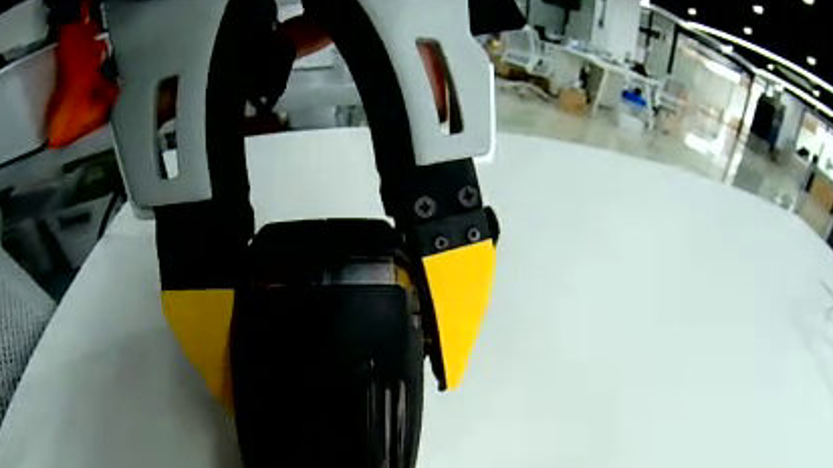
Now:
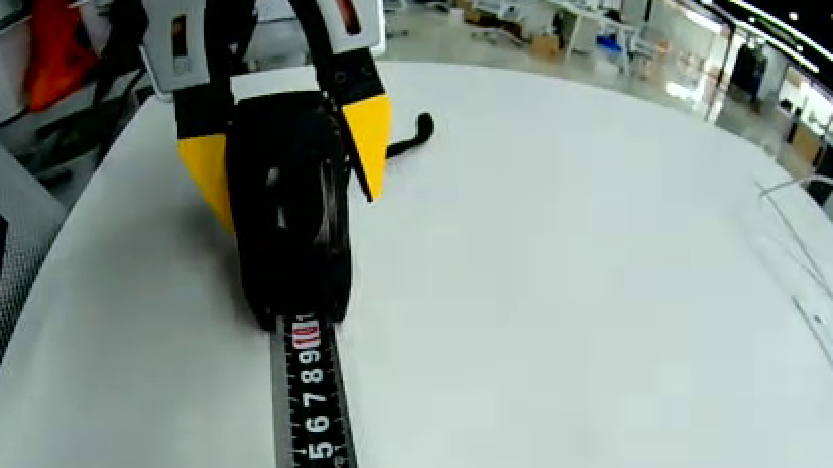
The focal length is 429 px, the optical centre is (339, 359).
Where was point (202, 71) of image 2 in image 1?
[201, 179]
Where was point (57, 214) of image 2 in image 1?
[42, 309]
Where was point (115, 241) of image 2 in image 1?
[106, 365]
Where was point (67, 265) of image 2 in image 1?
[49, 387]
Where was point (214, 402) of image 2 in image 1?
out of view
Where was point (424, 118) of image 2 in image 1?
hidden
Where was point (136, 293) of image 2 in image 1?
[126, 456]
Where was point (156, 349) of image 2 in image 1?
out of view
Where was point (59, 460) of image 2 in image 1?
out of view
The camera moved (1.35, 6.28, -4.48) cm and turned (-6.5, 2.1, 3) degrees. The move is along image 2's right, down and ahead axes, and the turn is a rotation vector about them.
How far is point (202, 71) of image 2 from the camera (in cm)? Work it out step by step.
Match in image 1: (201, 179)
Lens distortion: too large to triangulate
Depth ≈ 14.3 cm
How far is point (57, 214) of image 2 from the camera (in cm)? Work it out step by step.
Match in image 1: (42, 309)
Lens distortion: too large to triangulate
Depth ≈ 27.8 cm
